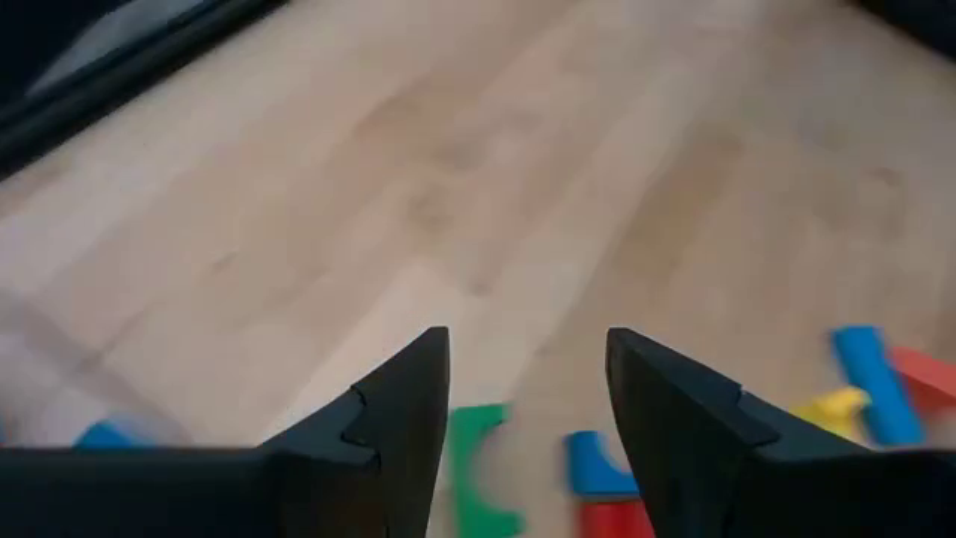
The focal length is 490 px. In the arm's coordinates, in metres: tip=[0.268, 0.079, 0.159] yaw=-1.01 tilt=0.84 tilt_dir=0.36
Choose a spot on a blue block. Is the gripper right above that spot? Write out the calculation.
Blue block: pixel (599, 480)
Going straight down, the gripper lands at: (434, 450)
Gap right in the picture ≈ 0.078 m
Gap up in the picture ≈ -0.016 m
Picture right, in the arm's axes = (cos(yaw), sin(yaw)) = (cos(-1.01), sin(-1.01)) = (0.532, -0.847)
Picture up, in the arm's axes = (-sin(yaw), cos(yaw)) = (0.847, 0.532)
Move = gap right * picture right + gap up * picture up = 0.078 * (0.532, -0.847) + (-0.016) * (0.847, 0.532) = (0.028, -0.075) m
Target = tip + move = (0.268, 0.079) + (0.028, -0.075) = (0.296, 0.004) m
Length of the move = sqrt(0.028^2 + (-0.075)^2) = 0.080 m
Lined up (within 0.02 m)? 0.080 >= 0.02, so no
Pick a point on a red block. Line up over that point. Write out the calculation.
Red block: pixel (928, 374)
Going straight down, the gripper lands at: (434, 450)
Gap right in the picture ≈ 0.316 m
Gap up in the picture ≈ 0.050 m
Picture right, in the arm's axes = (cos(yaw), sin(yaw)) = (cos(-1.01), sin(-1.01)) = (0.532, -0.847)
Picture up, in the arm's axes = (-sin(yaw), cos(yaw)) = (0.847, 0.532)
Move = gap right * picture right + gap up * picture up = 0.316 * (0.532, -0.847) + 0.050 * (0.847, 0.532) = (0.210, -0.241) m
Target = tip + move = (0.268, 0.079) + (0.210, -0.241) = (0.478, -0.162) m
Length of the move = sqrt(0.210^2 + (-0.241)^2) = 0.320 m
Lined up to begin with (within 0.02 m)? 0.320 >= 0.02, so no
